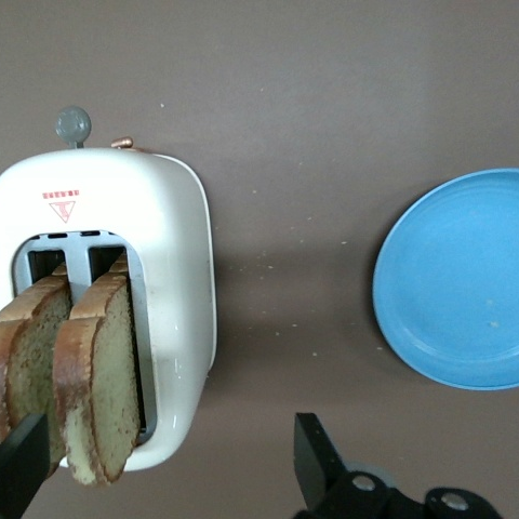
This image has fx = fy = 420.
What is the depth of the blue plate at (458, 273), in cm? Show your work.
True span ≈ 19.1 cm
Edges: (457, 178), (457, 386)
Span in pixels = 386 − 178 = 208 px
Distance from the camera = focal length × true span ÷ span in pixels = 420 × 19.1 ÷ 208 = 38.6 cm
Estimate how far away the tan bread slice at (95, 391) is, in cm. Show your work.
True span ≈ 10.5 cm
Edges: (87, 289), (103, 485)
Span in pixels = √((103 − 87)² + (485 − 289)²) = 197 px
Distance from the camera = focal length × true span ÷ span in pixels = 420 × 10.5 ÷ 197 = 22.4 cm
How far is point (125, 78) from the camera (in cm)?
39.5
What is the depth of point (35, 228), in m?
0.261
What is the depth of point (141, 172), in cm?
25.4
